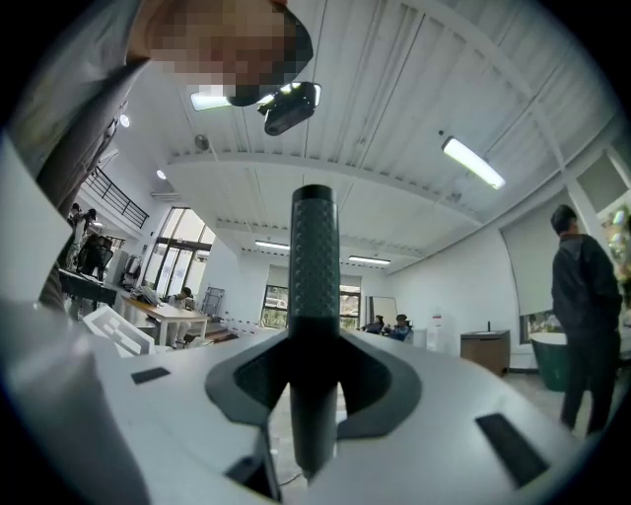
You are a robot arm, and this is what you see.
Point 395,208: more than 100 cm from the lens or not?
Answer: yep
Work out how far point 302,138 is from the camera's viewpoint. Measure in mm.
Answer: It's roughly 1468 mm from the lens.
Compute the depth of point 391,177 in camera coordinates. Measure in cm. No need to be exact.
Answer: Estimated at 179 cm.
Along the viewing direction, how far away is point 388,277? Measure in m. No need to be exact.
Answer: That's 5.26 m.
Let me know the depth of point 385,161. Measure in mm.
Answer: 1594 mm.
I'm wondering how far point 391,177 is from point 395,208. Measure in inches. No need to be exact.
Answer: It comes to 29 in.
